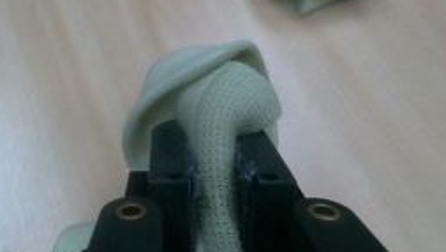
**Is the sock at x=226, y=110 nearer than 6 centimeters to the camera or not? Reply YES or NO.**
NO

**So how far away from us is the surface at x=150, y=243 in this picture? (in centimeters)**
It's roughly 6.2 centimeters from the lens.

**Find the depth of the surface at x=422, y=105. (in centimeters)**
Depth: 21.0 centimeters.

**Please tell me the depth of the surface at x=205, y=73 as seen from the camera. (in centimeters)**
Depth: 9.8 centimeters.

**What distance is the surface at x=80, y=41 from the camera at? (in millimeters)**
183 millimeters.

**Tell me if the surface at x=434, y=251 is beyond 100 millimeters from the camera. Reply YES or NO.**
YES

